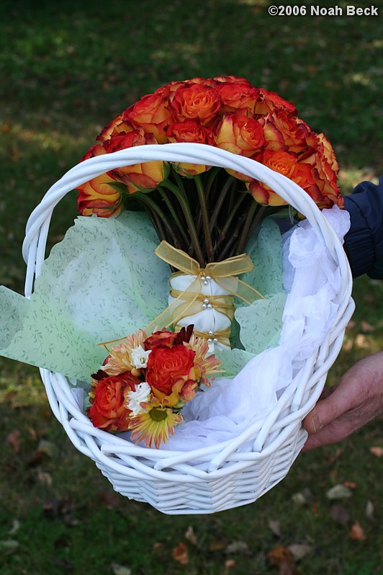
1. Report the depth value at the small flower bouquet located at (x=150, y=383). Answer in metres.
1.125 m
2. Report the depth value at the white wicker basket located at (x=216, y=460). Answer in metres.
1.066 m
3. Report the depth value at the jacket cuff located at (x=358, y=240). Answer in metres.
1.381 m
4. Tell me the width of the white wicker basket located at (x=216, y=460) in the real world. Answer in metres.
0.410 m
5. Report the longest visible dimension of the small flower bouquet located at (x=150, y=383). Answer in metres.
0.157 m
